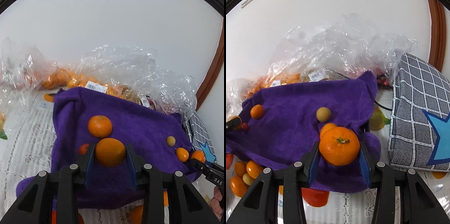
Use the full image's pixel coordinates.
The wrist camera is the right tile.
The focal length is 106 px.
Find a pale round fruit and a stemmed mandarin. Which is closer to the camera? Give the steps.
Pale round fruit: pixel (322, 114), depth ≈ 18.4 cm
Stemmed mandarin: pixel (339, 146), depth ≈ 9.6 cm
Comparison: 9.6 < 18.4
Closer: stemmed mandarin
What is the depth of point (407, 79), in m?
0.189
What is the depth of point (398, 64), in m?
0.200
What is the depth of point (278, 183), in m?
0.062
